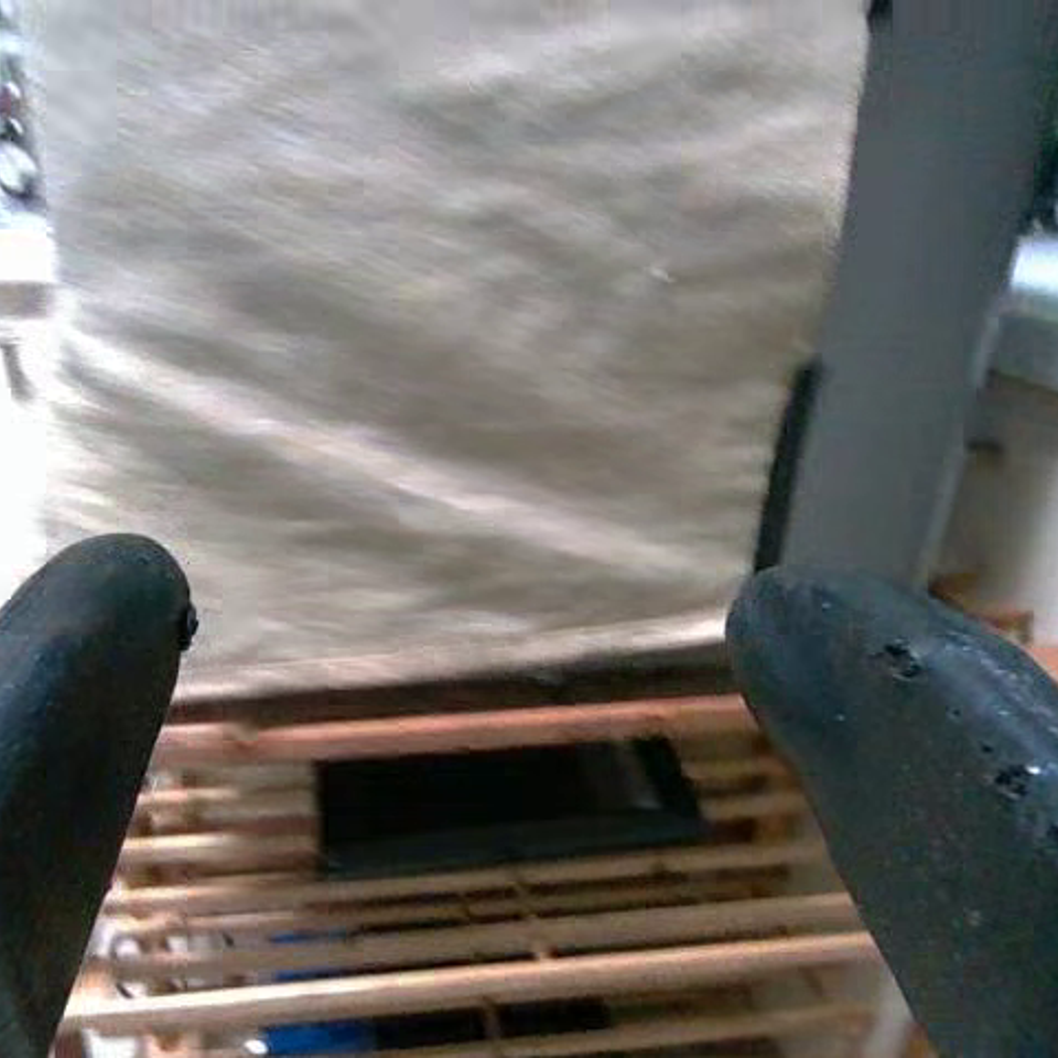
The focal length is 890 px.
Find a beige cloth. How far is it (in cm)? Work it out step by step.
Location: (446, 285)
Opposite edges: (69, 347), (810, 347)
Size in pixels = 810 − 69 = 741 px
Physical size ≈ 29.7 cm
Depth = focal length × physical size / size in pixels = 890 × 29.7 / 741 = 35.7 cm
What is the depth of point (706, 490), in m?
0.385
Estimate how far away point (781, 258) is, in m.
0.343
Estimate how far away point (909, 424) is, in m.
0.390
